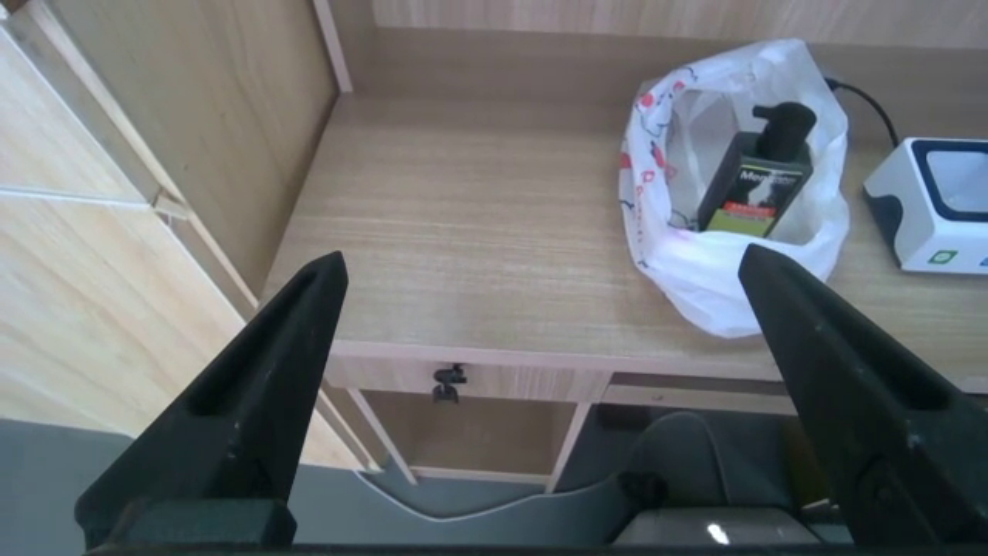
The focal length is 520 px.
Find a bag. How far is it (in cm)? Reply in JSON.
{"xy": [690, 110], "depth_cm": 55.4}
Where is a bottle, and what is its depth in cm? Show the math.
Pixel: (763, 175)
Opposite edges: (726, 154), (798, 190)
Size in the image = sqrt((798 - 726)^2 + (190 - 154)^2) = 80 px
Real size ≈ 6.4 cm
Distance from the camera = focal length * real size / size in the image = 520 * 6.4 / 80 = 41.6 cm
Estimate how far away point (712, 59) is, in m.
0.523
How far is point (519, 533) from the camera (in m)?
0.980
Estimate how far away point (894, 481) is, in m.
0.079
